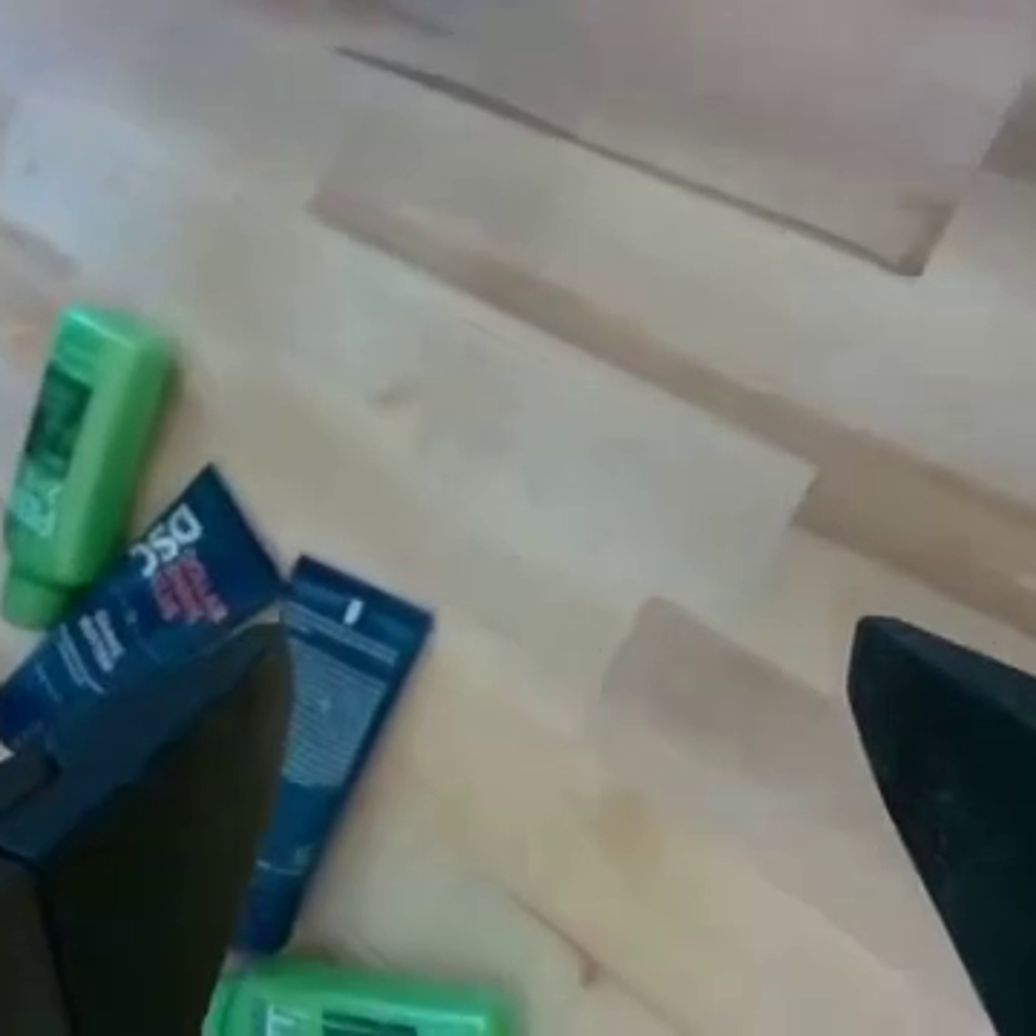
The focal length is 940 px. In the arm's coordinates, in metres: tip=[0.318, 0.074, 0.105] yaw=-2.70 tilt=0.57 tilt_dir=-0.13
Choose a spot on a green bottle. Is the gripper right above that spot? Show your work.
Green bottle: pixel (110, 358)
Where the gripper would land: (800, 576)
Error right in the picture: about -0.186 m
Error up in the picture: about 0.055 m
Picture right, in the arm's axes = (cos(yaw), sin(yaw)) = (cos(-2.70), sin(-2.70)) = (-0.904, -0.427)
Picture up, in the arm's axes = (-sin(yaw), cos(yaw)) = (0.427, -0.904)
Move = error right * picture right + error up * picture up = -0.186 * (-0.904, -0.427) + 0.055 * (0.427, -0.904) = (0.192, 0.030) m
Goal = tip + move = (0.318, 0.074) + (0.192, 0.030) = (0.510, 0.104) m
Distance to move = sqrt(0.192^2 + 0.030^2) = 0.194 m
Lined up (within 0.02 m)? 0.194 >= 0.02, so no
